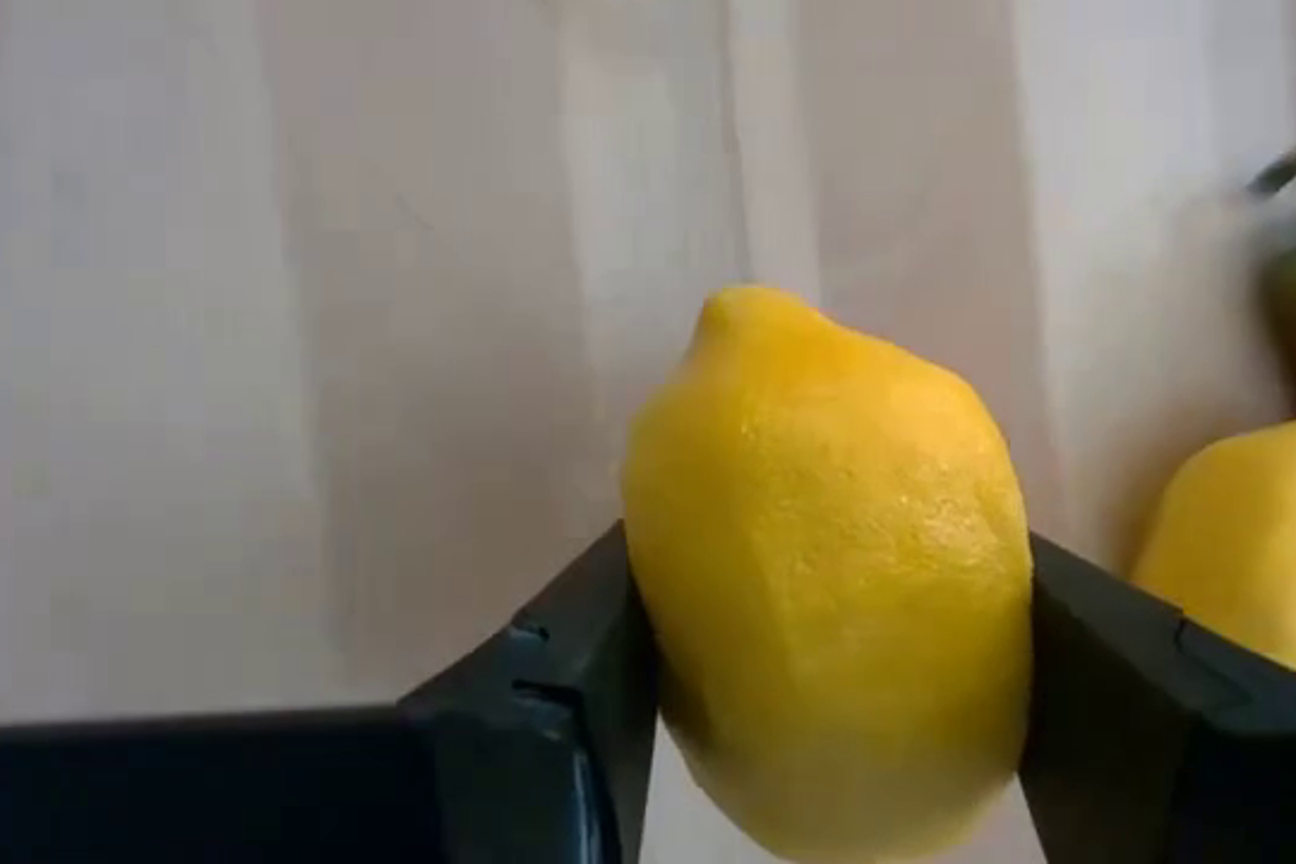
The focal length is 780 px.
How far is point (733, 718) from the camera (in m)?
0.080
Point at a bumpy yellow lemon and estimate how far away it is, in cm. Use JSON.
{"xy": [824, 507], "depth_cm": 7.9}
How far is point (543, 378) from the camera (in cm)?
14.2
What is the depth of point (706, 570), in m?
0.079
